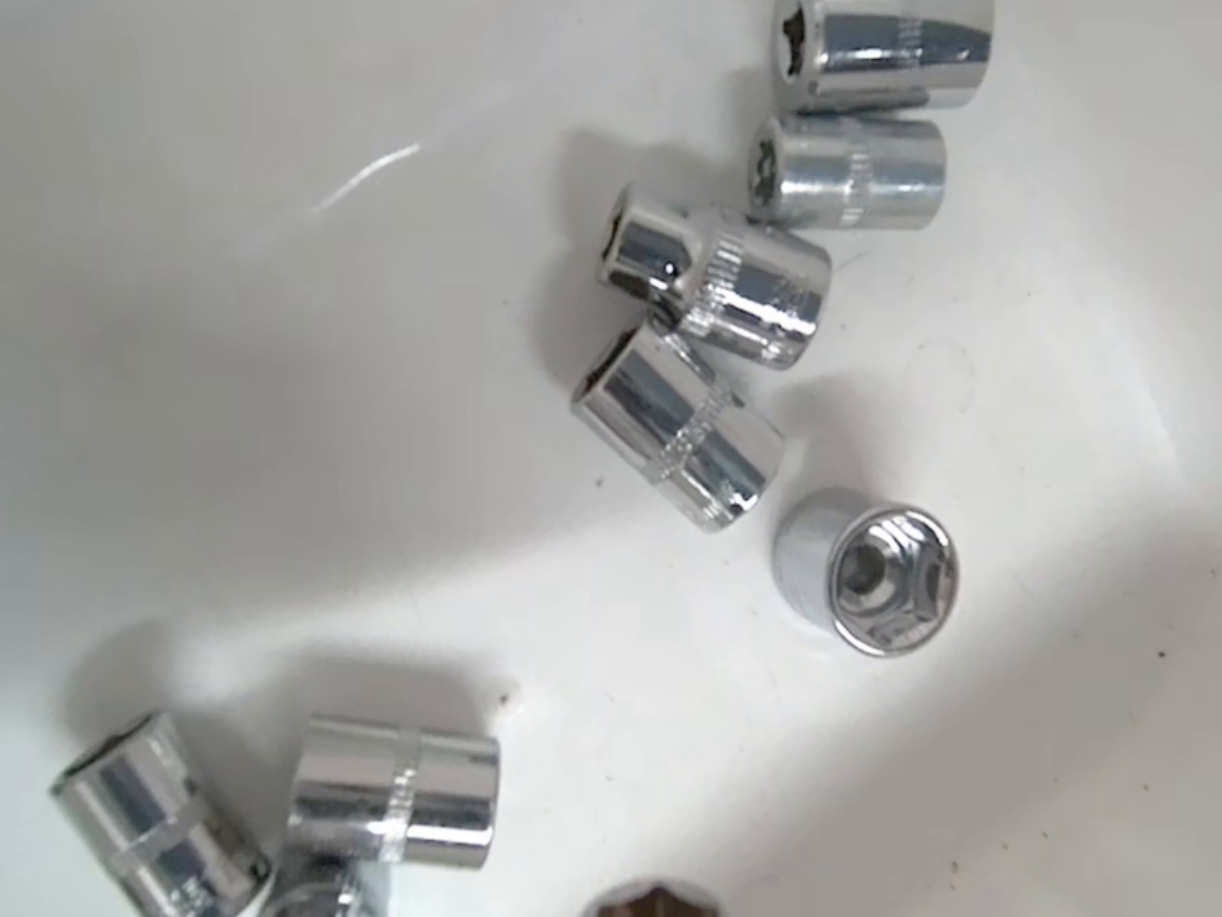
In the real world, the longest dimension of the long chrome socket at pixel 729,280 is about 0.029 metres.
